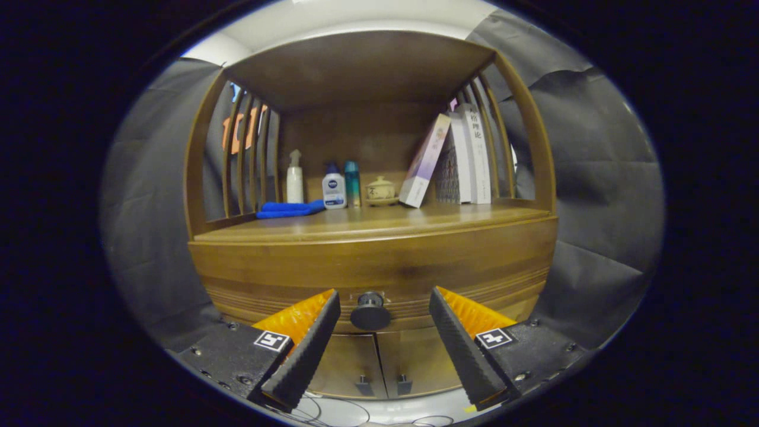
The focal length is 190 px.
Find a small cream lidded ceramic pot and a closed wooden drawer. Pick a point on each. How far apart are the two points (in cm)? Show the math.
Small cream lidded ceramic pot: at (379, 191), depth ≈ 45.5 cm
Closed wooden drawer: at (379, 276), depth ≈ 18.2 cm
Gap across the image ≈ 13.7 cm
Depth gap = 45.5 - 18.2 = 27.3 cm
Straight-line distance = √(gap across the image² + depth gap²) = √(13.7² + 27.3²) = 30.5 cm
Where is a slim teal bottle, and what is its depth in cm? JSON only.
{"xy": [352, 184], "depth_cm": 49.2}
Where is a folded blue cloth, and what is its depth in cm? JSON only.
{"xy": [289, 209], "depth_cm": 40.5}
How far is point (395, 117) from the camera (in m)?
0.486
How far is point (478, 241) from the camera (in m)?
0.182
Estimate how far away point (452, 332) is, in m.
0.083
